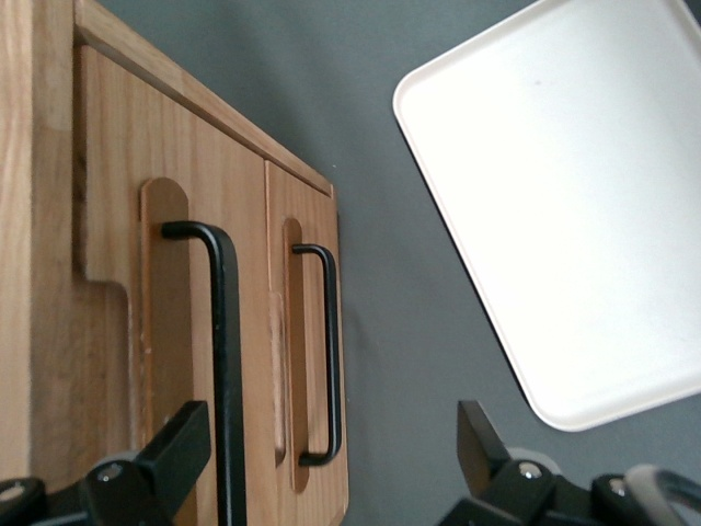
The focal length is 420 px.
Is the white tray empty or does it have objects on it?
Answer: The white tray is empty.
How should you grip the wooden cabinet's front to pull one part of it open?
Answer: Close your fingers around the middle of one of the black bars and pull gently straight away from the cabinet's front.
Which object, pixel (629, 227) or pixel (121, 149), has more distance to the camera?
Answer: pixel (629, 227)
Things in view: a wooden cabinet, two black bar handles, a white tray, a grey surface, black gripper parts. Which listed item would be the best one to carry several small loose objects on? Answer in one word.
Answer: Tray
